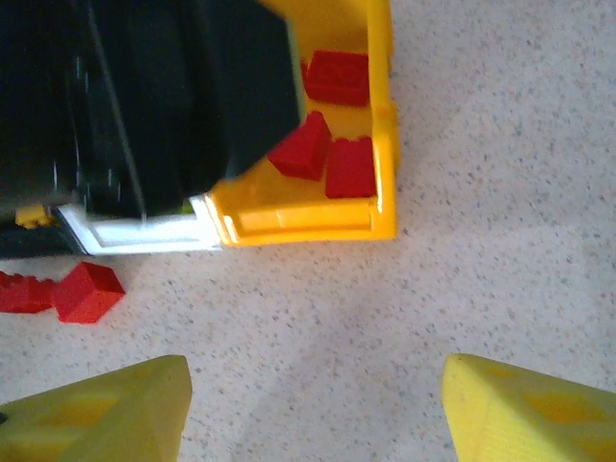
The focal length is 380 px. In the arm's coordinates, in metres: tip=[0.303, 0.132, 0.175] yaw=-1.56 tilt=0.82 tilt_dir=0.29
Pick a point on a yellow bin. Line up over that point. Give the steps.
Yellow bin: pixel (308, 219)
Spot straight below the gripper: (386, 365)
Offset right in the image ≈ -0.039 m
Offset up in the image ≈ 0.089 m
Image right, in the arm's axes = (cos(yaw), sin(yaw)) = (cos(-1.56), sin(-1.56)) = (0.011, -1.000)
Image up, in the arm's axes = (-sin(yaw), cos(yaw)) = (1.000, 0.011)
Move = offset right × image right + offset up × image up = -0.039 × (0.011, -1.000) + 0.089 × (1.000, 0.011) = (0.089, 0.040) m
Goal = tip + move = (0.303, 0.132) + (0.089, 0.040) = (0.392, 0.172) m
Length of the move = √(0.089² + 0.040²) = 0.098 m
Lined up to begin with (within 0.02 m)? 0.098 ≥ 0.02, so no
